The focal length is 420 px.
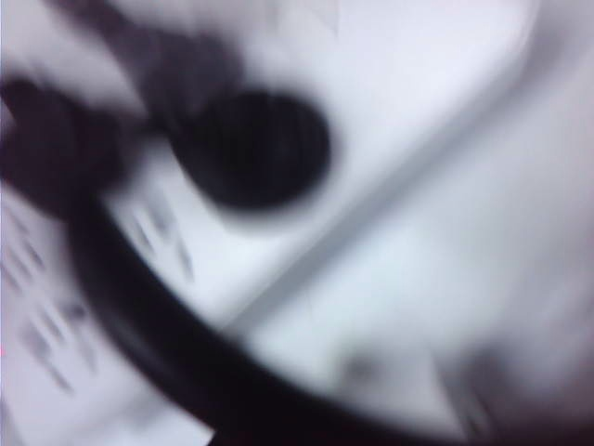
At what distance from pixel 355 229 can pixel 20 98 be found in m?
0.104

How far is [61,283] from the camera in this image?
131 millimetres

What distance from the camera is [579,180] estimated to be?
0.111 meters

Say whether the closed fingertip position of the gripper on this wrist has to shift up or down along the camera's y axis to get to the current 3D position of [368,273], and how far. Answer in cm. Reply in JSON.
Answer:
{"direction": "up", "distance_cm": 2.1}

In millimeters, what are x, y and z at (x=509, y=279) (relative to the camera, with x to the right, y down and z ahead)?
(56, 16, 115)

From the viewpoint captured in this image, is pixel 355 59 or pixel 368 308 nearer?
pixel 355 59

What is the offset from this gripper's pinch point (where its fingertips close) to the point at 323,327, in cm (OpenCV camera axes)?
(1.5, -0.4, 3.6)

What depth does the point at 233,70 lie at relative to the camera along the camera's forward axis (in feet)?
0.383

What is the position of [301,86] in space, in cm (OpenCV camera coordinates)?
(0.0, -3.5, 11.0)

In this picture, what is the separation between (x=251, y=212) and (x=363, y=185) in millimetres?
31

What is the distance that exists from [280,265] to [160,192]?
3.9 centimetres

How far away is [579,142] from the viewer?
0.112m

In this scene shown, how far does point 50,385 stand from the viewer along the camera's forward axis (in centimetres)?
13.0

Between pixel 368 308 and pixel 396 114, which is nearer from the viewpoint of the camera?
pixel 396 114

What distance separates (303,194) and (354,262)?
3.5 centimetres

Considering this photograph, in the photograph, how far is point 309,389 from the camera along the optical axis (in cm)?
13.2

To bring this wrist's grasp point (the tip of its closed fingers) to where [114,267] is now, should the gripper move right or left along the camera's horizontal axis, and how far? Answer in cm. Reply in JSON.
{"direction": "left", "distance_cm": 4.4}

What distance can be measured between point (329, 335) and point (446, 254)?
4.3cm

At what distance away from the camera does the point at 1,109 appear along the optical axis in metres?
0.122

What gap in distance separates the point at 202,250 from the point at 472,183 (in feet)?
0.255

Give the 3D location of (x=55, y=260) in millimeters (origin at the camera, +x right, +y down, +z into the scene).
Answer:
(-78, 12, 133)

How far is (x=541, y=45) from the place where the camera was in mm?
116

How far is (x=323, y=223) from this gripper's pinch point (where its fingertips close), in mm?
44

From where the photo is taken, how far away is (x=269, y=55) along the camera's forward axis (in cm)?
11.4
